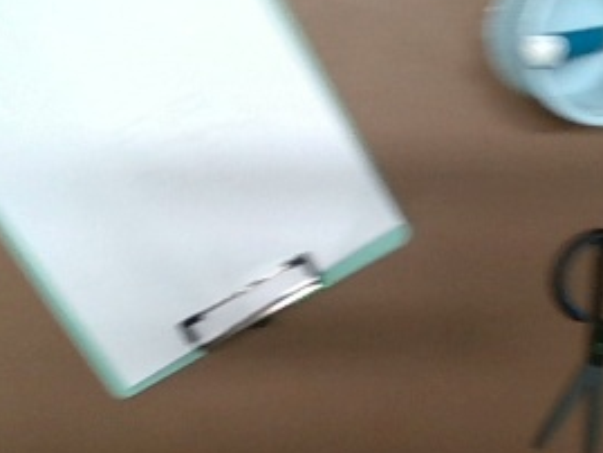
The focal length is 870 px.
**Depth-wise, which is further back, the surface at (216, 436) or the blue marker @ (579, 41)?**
surface at (216, 436)

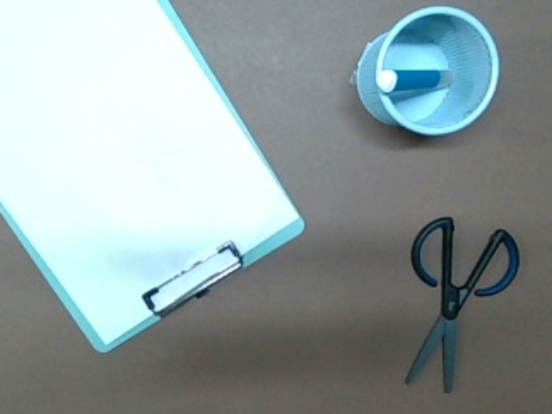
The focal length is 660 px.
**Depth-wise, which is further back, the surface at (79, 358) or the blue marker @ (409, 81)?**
surface at (79, 358)

